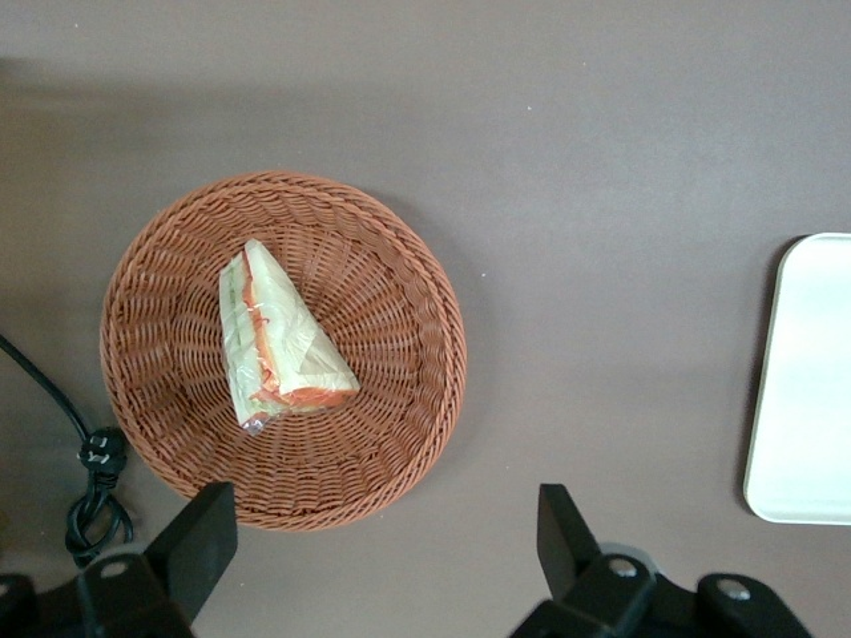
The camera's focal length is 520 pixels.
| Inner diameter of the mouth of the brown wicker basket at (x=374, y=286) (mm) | 272 |
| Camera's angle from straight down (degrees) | 10 |
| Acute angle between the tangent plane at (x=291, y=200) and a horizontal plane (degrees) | 60 |
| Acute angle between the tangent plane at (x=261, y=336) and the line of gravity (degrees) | 45 |
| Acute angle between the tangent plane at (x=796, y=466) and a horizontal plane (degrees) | 1 |
